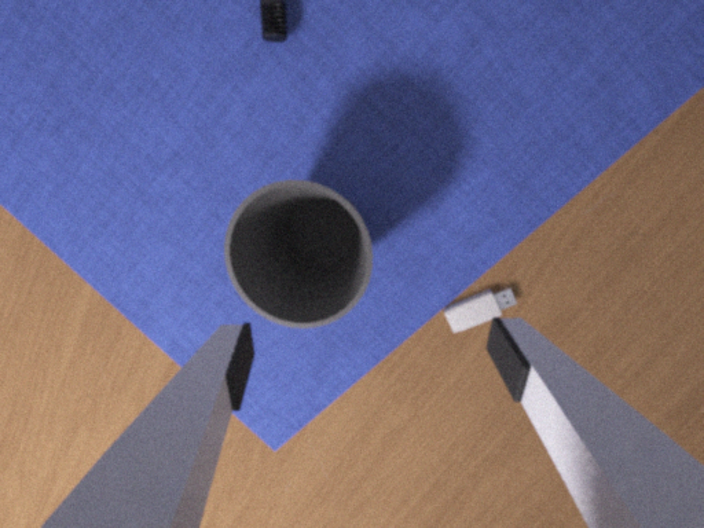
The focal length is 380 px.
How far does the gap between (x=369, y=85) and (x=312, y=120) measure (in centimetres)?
4.2

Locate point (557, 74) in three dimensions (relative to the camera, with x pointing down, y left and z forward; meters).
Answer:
(-0.112, -0.122, 0.229)

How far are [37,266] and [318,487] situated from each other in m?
0.294

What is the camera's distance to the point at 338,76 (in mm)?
244

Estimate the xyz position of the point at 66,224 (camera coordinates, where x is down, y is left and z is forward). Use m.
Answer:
(-0.030, 0.219, 0.296)

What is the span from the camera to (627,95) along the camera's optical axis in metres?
0.227

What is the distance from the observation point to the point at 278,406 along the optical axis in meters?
0.312

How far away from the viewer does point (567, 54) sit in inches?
8.87

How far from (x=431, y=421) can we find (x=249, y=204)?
216mm

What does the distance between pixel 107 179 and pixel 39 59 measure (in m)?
0.089

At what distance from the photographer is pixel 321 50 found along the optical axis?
242 millimetres

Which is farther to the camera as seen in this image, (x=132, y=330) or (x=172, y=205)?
(x=132, y=330)

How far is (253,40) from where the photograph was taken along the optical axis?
9.67 inches

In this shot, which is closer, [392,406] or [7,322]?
[392,406]

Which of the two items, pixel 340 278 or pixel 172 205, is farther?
pixel 172 205

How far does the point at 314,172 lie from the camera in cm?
26.1

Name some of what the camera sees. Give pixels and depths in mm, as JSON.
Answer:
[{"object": "cup", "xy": [299, 253], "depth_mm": 273}, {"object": "plug", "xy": [479, 308], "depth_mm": 261}]

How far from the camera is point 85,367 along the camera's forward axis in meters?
0.328
